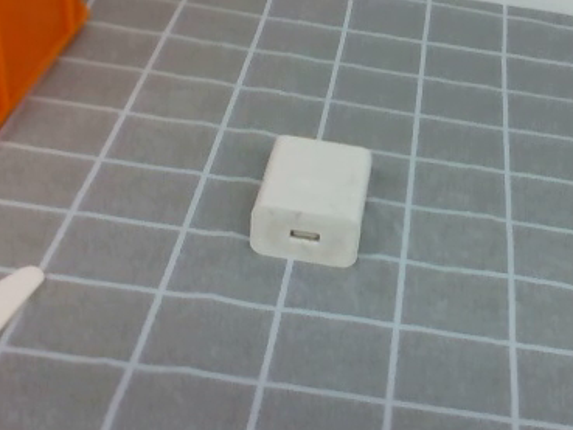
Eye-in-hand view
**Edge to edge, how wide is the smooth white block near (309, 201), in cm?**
Roughly 4.4 cm.

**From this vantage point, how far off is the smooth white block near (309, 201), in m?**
Roughly 0.391 m.

